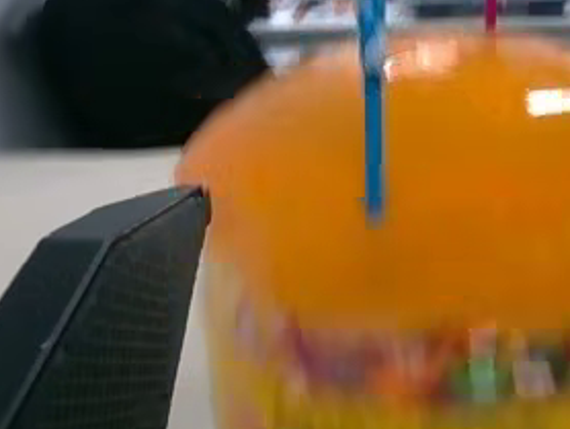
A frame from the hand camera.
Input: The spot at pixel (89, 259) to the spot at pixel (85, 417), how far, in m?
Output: 0.014 metres
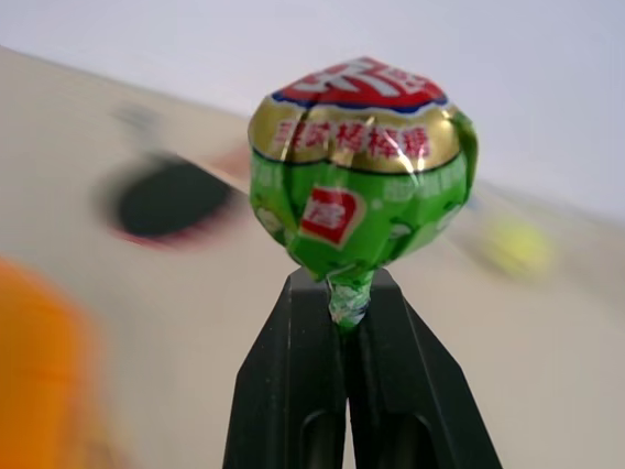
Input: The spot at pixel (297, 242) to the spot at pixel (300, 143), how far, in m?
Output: 0.014 metres
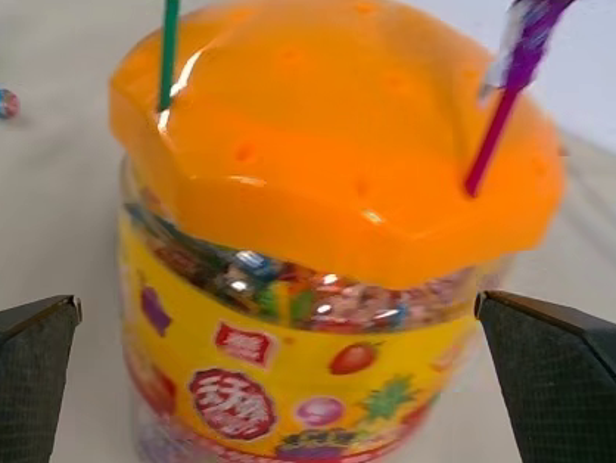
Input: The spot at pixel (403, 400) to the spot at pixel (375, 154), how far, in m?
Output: 0.076 metres
